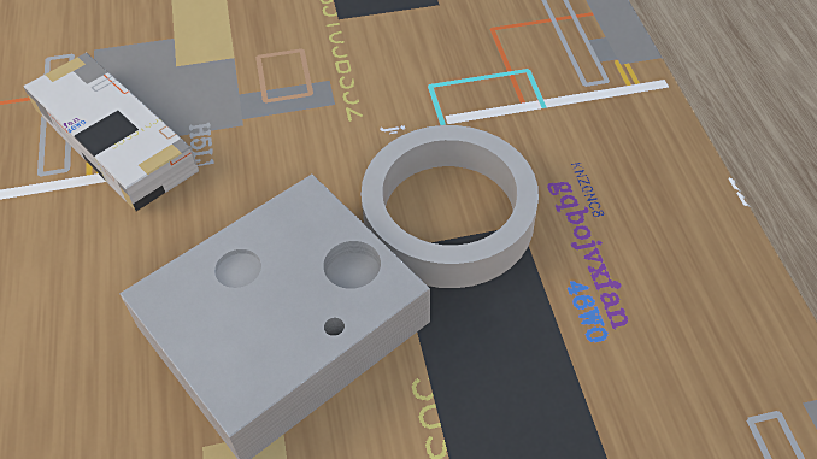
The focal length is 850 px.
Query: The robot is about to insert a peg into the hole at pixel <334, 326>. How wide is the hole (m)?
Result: 0.010
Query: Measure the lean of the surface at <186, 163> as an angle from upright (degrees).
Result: 0
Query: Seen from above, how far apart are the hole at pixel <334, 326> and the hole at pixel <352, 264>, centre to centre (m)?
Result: 0.037
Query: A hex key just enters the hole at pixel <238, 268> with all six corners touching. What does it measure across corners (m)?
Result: 0.023
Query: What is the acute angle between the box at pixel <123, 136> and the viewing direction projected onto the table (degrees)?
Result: 42
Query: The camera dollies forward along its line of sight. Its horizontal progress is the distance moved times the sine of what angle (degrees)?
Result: 36
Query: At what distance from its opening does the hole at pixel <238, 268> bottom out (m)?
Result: 0.004
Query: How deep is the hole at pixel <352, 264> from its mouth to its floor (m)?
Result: 0.011
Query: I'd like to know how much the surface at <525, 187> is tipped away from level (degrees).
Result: 0
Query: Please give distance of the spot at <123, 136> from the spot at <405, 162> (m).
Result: 0.167
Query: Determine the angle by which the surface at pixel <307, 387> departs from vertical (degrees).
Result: 1
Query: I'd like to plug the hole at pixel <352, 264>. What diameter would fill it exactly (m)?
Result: 0.029
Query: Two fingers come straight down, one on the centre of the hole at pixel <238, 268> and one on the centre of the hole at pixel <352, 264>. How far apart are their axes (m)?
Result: 0.058
